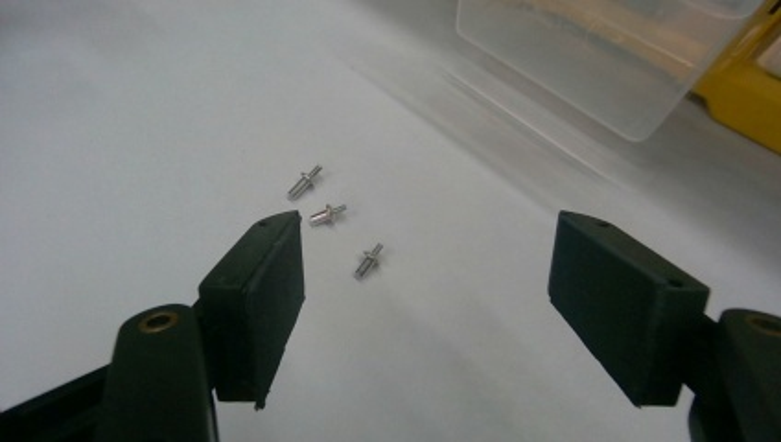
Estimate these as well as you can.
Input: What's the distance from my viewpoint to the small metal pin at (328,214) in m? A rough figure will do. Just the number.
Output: 0.19
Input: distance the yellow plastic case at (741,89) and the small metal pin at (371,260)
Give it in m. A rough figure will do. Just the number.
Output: 0.20
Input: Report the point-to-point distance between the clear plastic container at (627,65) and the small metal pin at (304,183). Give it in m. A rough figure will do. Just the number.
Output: 0.20
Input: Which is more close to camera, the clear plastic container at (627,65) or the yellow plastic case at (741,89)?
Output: yellow plastic case
